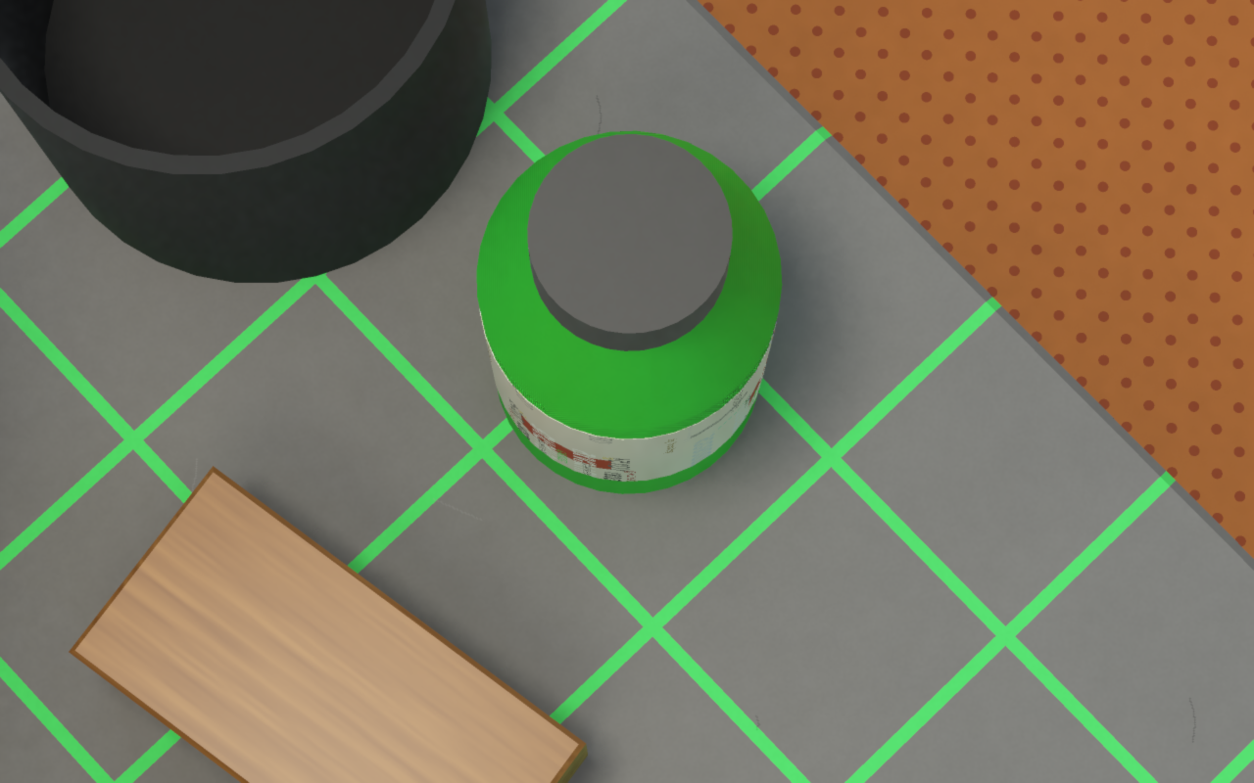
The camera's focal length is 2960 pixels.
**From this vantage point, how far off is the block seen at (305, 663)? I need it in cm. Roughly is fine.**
48 cm

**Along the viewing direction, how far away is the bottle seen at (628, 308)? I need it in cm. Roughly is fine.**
43 cm

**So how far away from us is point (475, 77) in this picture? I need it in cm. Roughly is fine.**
51 cm

